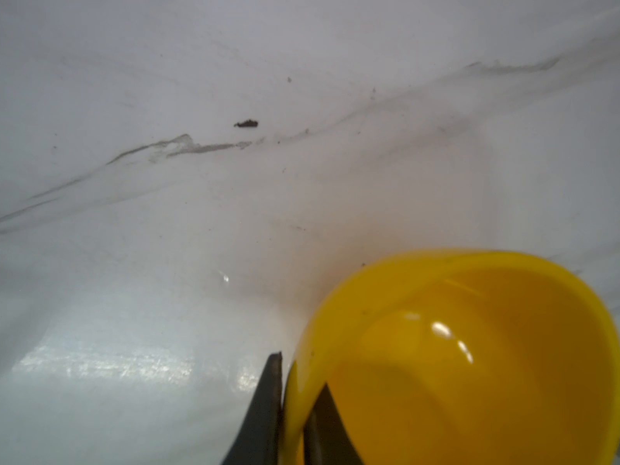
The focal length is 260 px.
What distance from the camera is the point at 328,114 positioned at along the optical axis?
111 mm

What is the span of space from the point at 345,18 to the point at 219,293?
0.401ft

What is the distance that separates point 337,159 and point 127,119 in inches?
3.39

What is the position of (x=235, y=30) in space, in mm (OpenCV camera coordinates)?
(-30, -74, 96)

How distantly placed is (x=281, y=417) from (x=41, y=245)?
108mm

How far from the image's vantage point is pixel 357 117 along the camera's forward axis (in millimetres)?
115

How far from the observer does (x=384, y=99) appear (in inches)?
4.58

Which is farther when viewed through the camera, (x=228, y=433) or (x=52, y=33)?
(x=228, y=433)

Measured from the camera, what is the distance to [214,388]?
12.2 centimetres

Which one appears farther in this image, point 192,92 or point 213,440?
point 213,440

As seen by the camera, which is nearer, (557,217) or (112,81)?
(112,81)

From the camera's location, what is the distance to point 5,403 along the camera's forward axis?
0.10 meters

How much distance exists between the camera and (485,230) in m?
0.14

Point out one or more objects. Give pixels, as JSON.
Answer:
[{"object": "yellow bowl", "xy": [469, 362]}]

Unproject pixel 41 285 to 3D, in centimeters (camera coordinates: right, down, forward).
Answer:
(-10.7, 2.0, 9.6)

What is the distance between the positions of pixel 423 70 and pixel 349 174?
0.06 metres

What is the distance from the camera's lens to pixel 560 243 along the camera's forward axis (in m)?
0.16

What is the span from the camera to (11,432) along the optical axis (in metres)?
0.10
